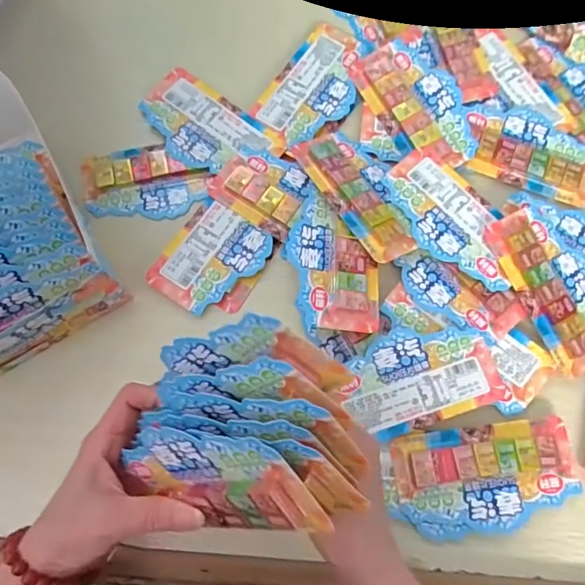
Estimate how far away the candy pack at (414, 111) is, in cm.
46.8
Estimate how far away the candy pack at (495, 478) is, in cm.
38.0
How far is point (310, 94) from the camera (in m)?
0.476
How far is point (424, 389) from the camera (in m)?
0.396
